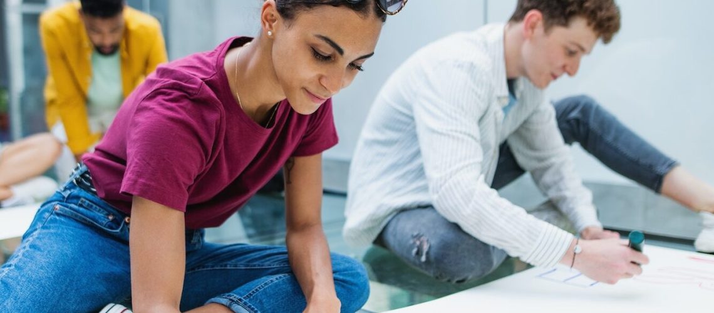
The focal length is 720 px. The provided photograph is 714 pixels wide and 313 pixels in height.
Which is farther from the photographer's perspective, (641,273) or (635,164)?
(635,164)

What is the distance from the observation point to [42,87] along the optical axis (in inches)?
167

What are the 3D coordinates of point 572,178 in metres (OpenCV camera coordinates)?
(0.58, 0.06, 1.93)

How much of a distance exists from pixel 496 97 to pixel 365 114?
1247 mm

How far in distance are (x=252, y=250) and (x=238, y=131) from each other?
1.05 feet

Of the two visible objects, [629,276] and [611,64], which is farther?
[611,64]

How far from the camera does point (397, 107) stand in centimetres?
177

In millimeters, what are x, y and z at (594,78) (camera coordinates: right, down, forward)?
(785, -258, 2383)

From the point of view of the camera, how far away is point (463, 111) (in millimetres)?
1545

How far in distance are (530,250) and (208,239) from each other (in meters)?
1.28

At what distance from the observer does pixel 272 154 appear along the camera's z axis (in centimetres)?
124

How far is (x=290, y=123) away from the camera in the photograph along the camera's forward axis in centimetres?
121

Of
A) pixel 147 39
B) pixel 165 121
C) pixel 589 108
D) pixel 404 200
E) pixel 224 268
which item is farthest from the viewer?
pixel 147 39

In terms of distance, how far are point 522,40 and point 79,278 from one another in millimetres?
1101

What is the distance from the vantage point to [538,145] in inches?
76.0

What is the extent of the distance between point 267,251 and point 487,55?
2.31 ft

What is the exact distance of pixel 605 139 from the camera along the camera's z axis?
6.52 ft

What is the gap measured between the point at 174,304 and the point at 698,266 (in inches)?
43.2

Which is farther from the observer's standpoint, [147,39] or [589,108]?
[147,39]

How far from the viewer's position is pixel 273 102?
1.16 metres

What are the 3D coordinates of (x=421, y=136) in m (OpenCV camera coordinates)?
(0.14, -0.04, 1.59)

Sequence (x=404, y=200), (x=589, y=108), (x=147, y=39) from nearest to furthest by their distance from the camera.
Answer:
1. (x=404, y=200)
2. (x=589, y=108)
3. (x=147, y=39)

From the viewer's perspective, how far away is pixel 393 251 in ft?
5.76
